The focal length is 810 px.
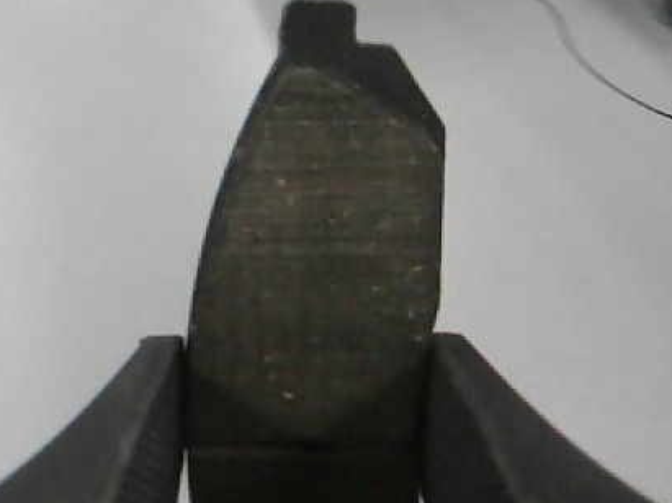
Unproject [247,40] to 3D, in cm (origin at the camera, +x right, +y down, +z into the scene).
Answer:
(-23.3, -55.9, 208.2)

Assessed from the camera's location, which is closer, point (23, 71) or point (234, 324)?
point (234, 324)

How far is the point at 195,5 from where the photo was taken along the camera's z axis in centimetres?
220.2

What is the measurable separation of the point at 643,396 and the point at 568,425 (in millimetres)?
146

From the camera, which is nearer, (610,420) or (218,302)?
(218,302)

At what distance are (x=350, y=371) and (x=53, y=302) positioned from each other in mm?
1393

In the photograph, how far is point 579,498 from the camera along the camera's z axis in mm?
79

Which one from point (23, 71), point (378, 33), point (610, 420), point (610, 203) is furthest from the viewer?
point (378, 33)

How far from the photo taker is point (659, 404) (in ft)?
4.403

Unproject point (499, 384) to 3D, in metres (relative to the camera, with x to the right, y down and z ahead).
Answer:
(0.020, 0.016, 0.102)

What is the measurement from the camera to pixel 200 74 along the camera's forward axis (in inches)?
77.28

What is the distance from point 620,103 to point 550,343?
795mm

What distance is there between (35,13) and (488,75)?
1225 mm

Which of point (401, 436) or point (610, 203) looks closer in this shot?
point (401, 436)

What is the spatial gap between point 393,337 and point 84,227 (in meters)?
1.524

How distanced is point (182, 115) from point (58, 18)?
57.8cm

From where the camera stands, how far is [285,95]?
12.8 centimetres

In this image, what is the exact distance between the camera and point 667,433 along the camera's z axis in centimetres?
130.2

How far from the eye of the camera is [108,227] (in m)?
1.564

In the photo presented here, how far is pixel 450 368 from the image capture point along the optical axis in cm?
10.7

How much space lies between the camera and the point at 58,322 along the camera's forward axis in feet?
4.575

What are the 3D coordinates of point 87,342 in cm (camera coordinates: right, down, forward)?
(-42.1, 15.4, 136.6)

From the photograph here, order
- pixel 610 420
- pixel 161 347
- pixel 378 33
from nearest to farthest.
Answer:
pixel 161 347 < pixel 610 420 < pixel 378 33
